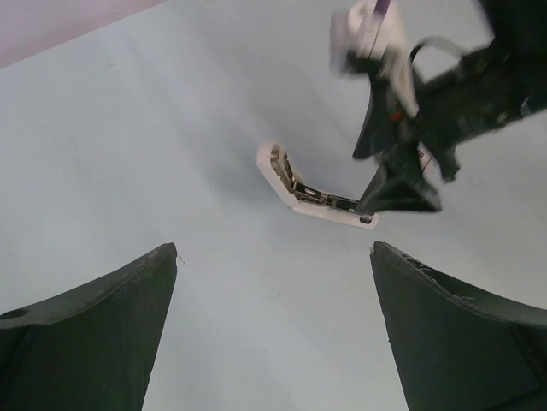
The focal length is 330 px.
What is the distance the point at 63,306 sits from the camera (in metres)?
0.081

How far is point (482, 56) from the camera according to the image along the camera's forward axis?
22.2cm

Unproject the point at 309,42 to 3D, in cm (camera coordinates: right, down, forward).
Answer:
(4.9, -24.5, 49.1)

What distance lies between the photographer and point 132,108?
443 millimetres

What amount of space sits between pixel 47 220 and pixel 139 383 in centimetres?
35.4

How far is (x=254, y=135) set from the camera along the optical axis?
1.423 ft

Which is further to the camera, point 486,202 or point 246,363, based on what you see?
point 486,202

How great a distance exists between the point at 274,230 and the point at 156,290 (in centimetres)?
26.4

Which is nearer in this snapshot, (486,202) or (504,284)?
(504,284)

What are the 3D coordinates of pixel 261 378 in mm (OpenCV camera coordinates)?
(-16, 172, 336)

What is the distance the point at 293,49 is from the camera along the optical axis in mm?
485

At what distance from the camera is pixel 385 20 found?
0.650ft

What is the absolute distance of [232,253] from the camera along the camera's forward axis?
37.9cm

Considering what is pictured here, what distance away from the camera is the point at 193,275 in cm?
36.9

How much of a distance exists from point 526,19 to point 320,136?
0.891 ft

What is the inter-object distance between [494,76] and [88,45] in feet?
1.682

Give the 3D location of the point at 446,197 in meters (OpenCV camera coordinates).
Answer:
(0.210, -0.013, 0.409)

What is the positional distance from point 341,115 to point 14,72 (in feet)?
1.490

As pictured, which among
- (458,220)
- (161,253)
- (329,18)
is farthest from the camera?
(329,18)

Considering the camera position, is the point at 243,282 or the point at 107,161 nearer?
the point at 243,282

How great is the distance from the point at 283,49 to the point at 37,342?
49.5 centimetres

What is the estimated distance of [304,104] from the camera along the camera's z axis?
0.453 meters

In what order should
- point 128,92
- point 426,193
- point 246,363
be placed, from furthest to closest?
point 128,92 > point 246,363 > point 426,193
